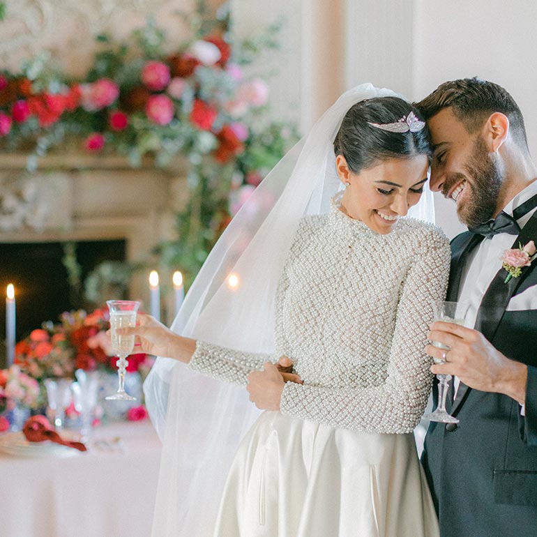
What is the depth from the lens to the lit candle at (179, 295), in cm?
306.5
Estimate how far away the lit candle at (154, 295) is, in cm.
335.2
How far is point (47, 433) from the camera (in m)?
2.887
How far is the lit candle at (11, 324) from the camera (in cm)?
342.2
